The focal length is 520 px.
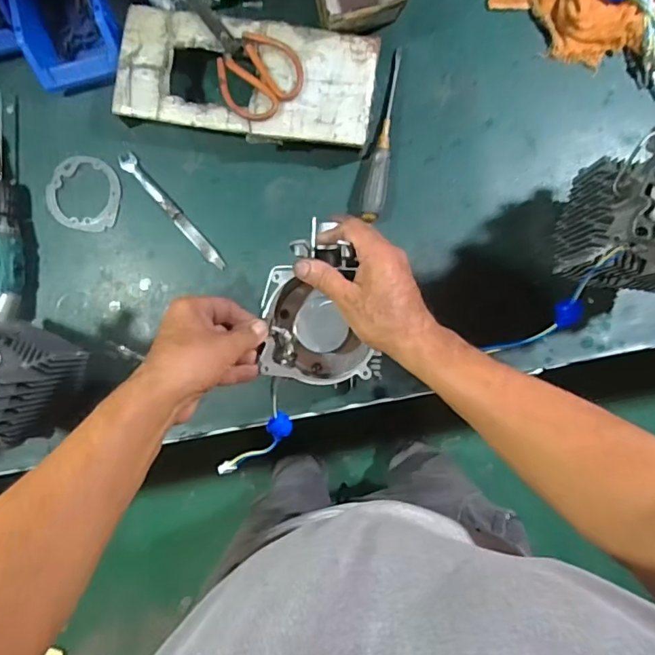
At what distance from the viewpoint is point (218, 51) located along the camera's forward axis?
659 millimetres

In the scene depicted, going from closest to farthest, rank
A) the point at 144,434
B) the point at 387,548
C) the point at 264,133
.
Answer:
1. the point at 387,548
2. the point at 144,434
3. the point at 264,133

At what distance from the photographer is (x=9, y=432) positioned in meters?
0.574

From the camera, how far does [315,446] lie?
4.665 ft

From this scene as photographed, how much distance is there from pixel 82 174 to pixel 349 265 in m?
0.456

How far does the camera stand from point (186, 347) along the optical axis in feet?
1.347

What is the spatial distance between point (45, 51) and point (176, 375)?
0.558 meters

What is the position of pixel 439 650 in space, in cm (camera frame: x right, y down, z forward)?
(4.4, 12.8, 20.8)

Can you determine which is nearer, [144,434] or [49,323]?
[144,434]

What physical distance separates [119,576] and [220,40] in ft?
4.508

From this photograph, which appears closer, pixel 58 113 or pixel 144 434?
pixel 144 434

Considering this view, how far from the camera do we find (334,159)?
0.707 m

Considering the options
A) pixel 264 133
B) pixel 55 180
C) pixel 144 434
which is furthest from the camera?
pixel 55 180

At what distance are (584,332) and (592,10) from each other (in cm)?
41.1

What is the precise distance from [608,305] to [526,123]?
260mm

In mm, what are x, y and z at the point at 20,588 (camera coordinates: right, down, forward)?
(-169, 144, 287)

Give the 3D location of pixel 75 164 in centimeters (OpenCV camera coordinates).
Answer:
(-35.2, -22.7, 72.4)

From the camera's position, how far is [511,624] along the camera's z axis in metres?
0.209

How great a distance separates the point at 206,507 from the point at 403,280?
46.54 inches

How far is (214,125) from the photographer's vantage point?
26.05 inches

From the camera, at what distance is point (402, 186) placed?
0.701 metres

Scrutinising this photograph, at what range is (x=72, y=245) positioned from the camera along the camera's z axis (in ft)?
2.353

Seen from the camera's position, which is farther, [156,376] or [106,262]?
[106,262]
